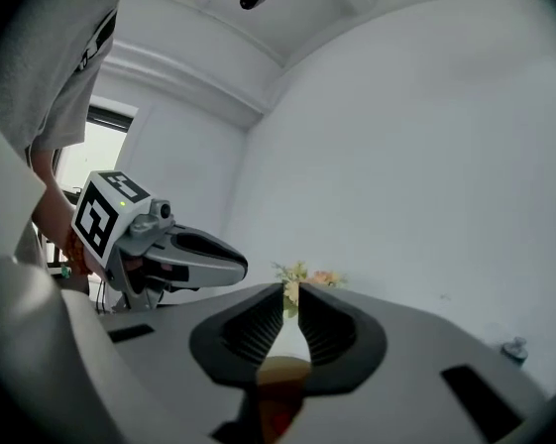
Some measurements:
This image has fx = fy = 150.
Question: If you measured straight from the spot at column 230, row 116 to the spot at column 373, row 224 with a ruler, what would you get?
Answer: 155.2cm

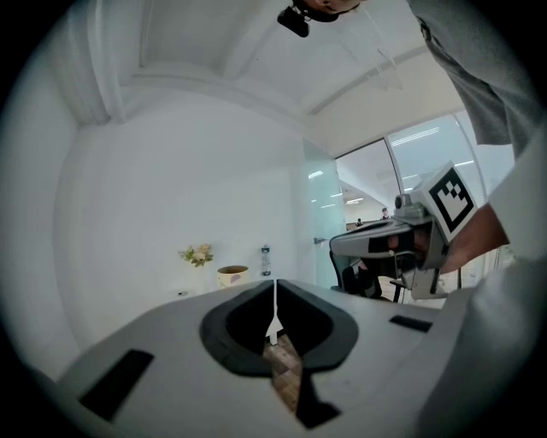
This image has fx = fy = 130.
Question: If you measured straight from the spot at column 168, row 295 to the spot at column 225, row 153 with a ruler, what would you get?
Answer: 116.0cm

